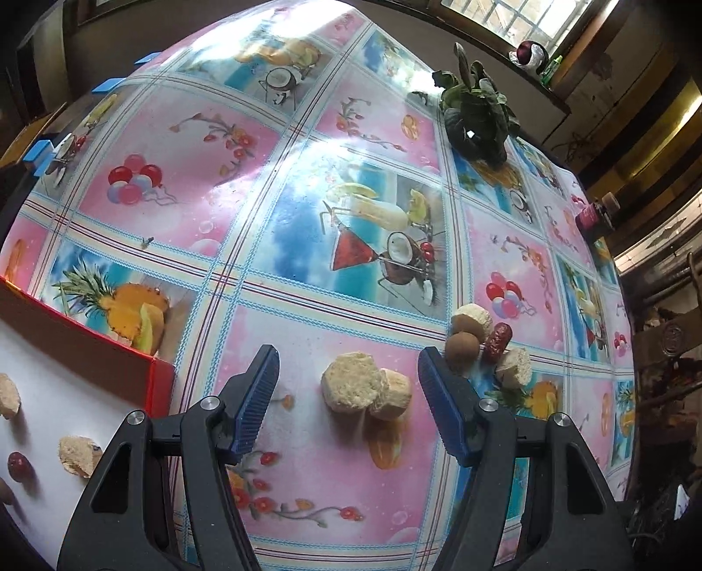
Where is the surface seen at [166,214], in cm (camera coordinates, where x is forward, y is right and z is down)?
(14.7, -12.1, -4.9)

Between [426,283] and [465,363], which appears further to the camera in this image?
[426,283]

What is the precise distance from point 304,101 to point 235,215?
5.50 inches

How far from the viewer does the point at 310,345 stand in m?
0.141

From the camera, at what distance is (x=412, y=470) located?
0.126 m

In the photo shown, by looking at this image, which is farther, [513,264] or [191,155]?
[513,264]

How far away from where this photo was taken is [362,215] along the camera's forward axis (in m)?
0.187

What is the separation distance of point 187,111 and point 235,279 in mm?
150

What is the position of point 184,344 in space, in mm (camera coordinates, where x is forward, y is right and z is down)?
(122, -86, 30)

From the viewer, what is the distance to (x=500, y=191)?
26.8 cm

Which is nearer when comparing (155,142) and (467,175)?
(155,142)

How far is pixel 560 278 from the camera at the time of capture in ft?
0.787

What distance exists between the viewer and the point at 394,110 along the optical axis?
0.870 feet

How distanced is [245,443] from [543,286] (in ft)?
0.918

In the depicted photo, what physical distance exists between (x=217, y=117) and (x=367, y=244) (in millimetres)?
159

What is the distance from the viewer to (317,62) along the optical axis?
0.215 meters

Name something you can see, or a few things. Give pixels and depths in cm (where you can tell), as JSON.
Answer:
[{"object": "desk", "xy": [307, 132], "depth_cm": 20.8}, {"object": "red box", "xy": [88, 347]}, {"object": "small red grape", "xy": [20, 464]}]

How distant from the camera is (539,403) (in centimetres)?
16.7
